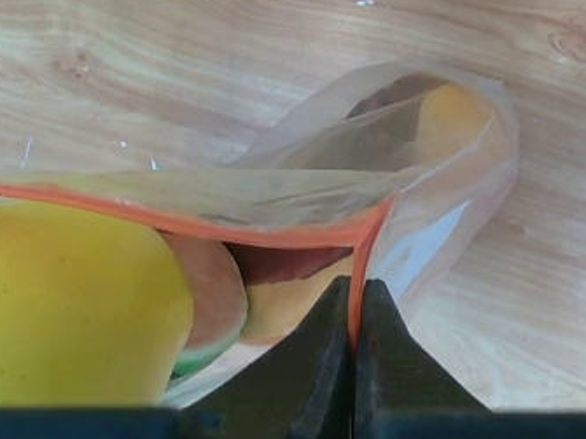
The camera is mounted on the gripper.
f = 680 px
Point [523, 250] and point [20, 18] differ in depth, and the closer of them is point [523, 250].
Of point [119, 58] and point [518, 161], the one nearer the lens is point [518, 161].
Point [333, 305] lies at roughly 125 mm from the camera.
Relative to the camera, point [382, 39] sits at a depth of 359 mm.
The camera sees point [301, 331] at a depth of 112 mm.
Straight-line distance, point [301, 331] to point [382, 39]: 276 mm.
